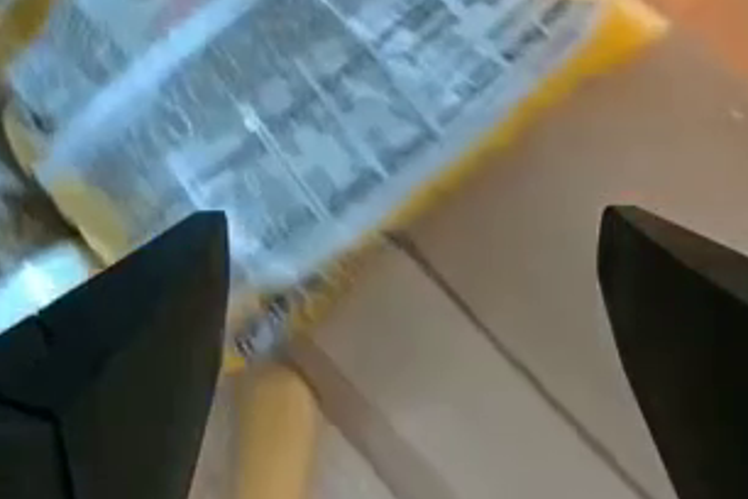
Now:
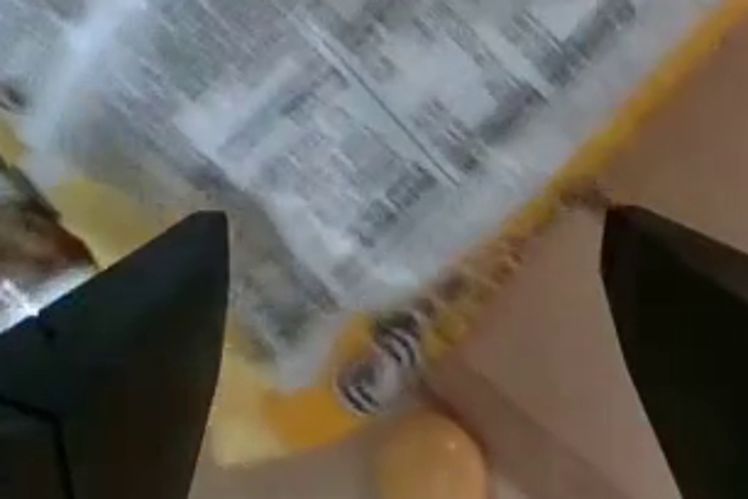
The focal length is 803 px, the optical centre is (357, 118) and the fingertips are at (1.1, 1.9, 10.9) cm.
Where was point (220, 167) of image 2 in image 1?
[187, 191]
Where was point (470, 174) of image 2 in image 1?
[334, 216]
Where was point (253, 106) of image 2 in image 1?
[211, 156]
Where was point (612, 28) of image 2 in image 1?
[423, 145]
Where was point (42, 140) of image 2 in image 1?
[58, 157]
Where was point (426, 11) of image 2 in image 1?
[321, 117]
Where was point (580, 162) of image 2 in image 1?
[400, 219]
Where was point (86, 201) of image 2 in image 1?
[84, 202]
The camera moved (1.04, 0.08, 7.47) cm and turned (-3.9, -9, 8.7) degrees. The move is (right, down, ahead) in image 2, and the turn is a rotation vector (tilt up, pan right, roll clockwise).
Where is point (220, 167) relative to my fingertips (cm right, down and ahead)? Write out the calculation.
Match in image 1: (187, 191)
Lens distortion: small
With the camera's turn undone = (187, 191) rotated by (3.9, 9, -8.7) degrees = (324, 150)
Parallax in x = 324 - 220 = 104 px
Pixels from centre = 324 - 357 = -33 px
Depth = (focal length * move right - pixels from centre * move ahead) / parallax = (803 * 1.04 - (-33) * 7.47) / 104 = (835.12 - (-246.51)) / 104 = 1081.63 / 104 = 10.4 cm
Right of the camera = (x - centre x) * depth / focal length = (220 - 357) * 10.4 / 803 = -1.8 cm
Down from the camera = (y - centre y) * depth / focal length = (167 - 118) * 10.4 / 803 = 0.6 cm
From the fingertips = (right, down, depth) - fingertips = (-1.8, 0.6, 10.4) - (1.1, 1.9, 10.9) = (-2.9, -1.3, -0.5) cm
Is that point where the fingertips would close? maybe
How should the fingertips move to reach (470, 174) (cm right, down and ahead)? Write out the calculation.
Match in image 1: (334, 216)
Lens distortion: small
With the camera's turn undone = (334, 216) rotated by (3.9, 9, -8.7) degrees = (471, 154)
Parallax in y = 154 - 174 = -20 px
Pixels from centre = 154 - 118 = 36 px
Depth = (focal length * move down - pixels from centre * move ahead) / parallax = (803 * 0.08 - 36 * 7.47) / (-20) = (64.24 - 268.92) / (-20) = -204.68 / (-20) = 10.2 cm
Right of the camera = (x - centre x) * depth / focal length = (470 - 357) * 10.2 / 803 = 1.4 cm
Down from the camera = (y - centre y) * depth / focal length = (174 - 118) * 10.2 / 803 = 0.7 cm
From the fingertips = (right, down, depth) - fingertips = (1.4, 0.7, 10.2) - (1.1, 1.9, 10.9) = (0.3, -1.2, -0.7) cm
Is that point where the fingertips would close? maybe
